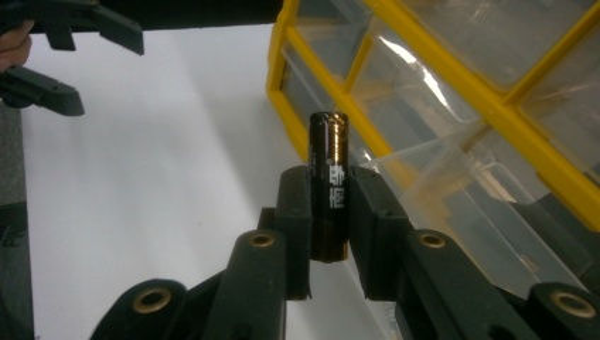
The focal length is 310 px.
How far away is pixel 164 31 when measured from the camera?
486 millimetres

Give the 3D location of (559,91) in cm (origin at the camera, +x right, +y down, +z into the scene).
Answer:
(13.4, -4.1, 15.8)

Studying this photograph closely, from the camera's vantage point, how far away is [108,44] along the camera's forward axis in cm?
44.1

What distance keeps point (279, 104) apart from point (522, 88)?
296 mm

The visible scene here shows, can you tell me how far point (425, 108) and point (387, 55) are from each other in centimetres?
5.0

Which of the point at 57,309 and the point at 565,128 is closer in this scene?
the point at 565,128

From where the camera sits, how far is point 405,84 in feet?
0.799

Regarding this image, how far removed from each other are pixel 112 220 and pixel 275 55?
26.2 centimetres

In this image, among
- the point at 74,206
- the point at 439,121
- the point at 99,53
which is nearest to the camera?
the point at 439,121

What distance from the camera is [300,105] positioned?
39.0 centimetres

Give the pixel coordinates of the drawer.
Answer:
(459, 191)

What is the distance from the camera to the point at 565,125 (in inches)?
6.26

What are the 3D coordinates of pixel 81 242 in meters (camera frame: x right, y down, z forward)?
(-0.201, 0.067, 0.281)

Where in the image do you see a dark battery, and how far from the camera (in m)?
(329, 186), 0.097 m

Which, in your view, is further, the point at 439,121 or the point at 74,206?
the point at 74,206

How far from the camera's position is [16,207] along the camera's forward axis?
0.313 meters

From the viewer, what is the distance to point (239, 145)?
0.390 m

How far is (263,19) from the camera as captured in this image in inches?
22.07

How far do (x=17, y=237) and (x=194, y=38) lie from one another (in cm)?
35.6
